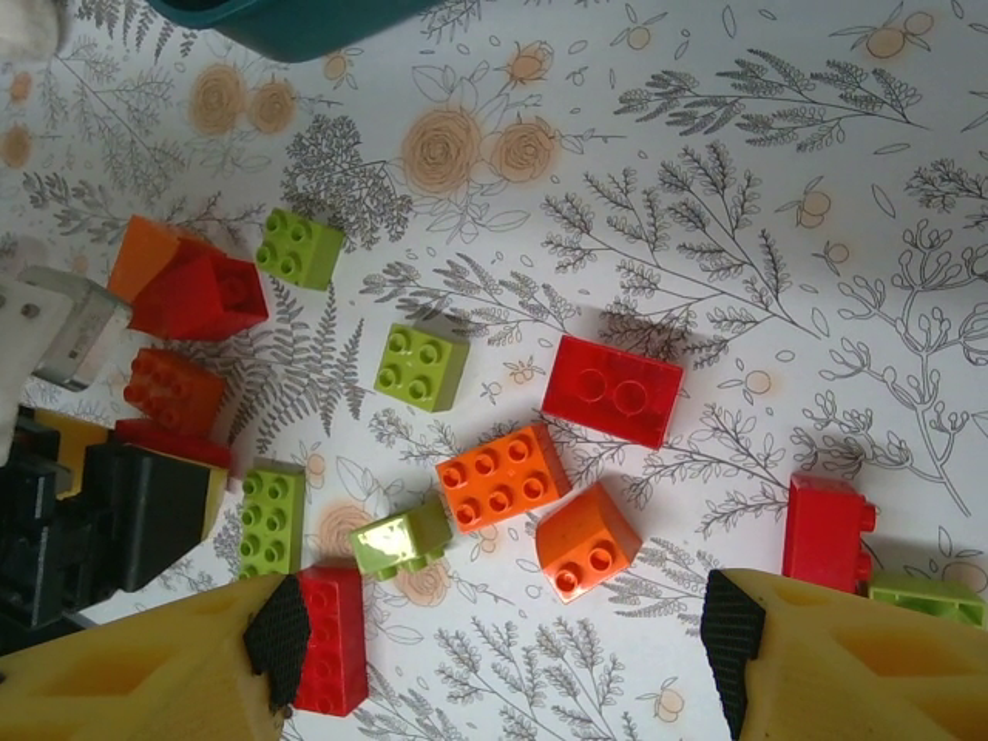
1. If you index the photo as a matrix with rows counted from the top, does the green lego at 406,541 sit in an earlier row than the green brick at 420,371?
No.
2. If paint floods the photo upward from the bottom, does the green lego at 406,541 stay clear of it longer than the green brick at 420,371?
No.
